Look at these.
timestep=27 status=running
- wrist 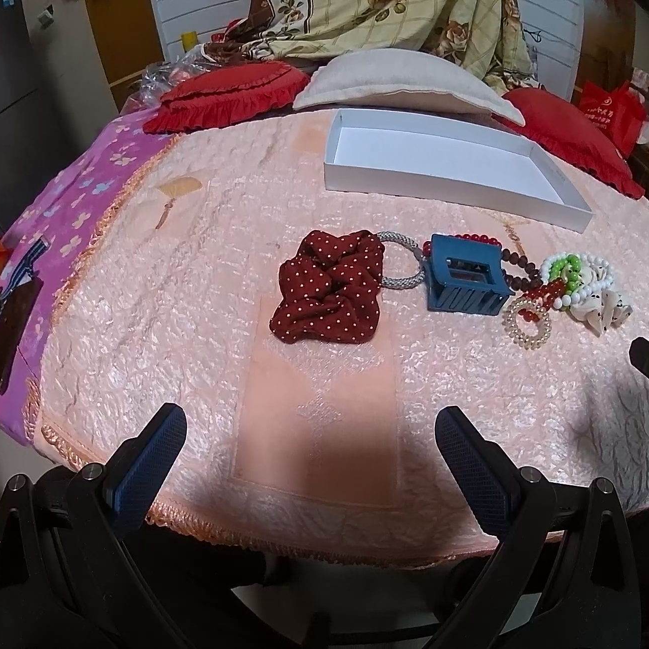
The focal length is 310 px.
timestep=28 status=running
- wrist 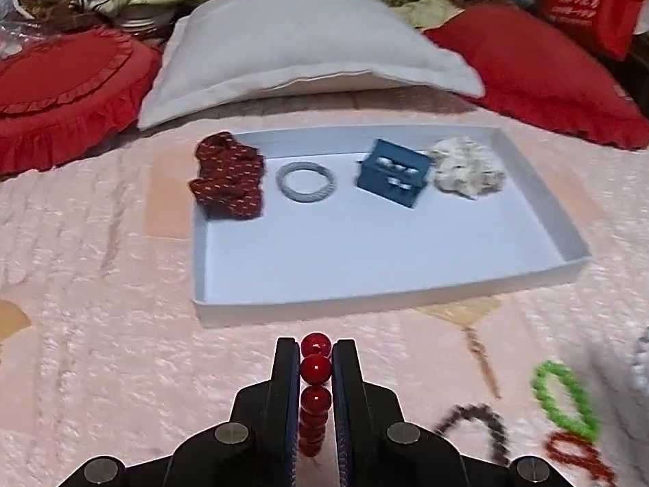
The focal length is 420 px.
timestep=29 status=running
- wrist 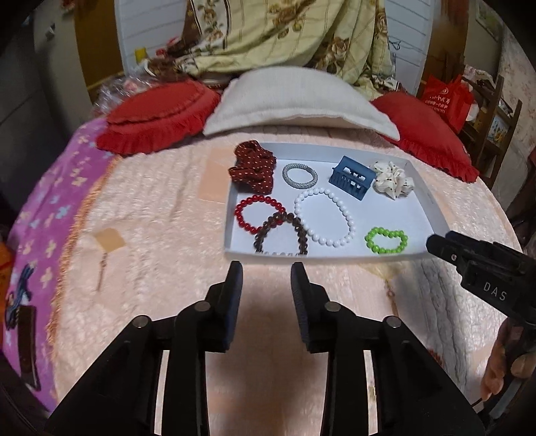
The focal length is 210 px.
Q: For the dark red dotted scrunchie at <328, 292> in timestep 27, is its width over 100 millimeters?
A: no
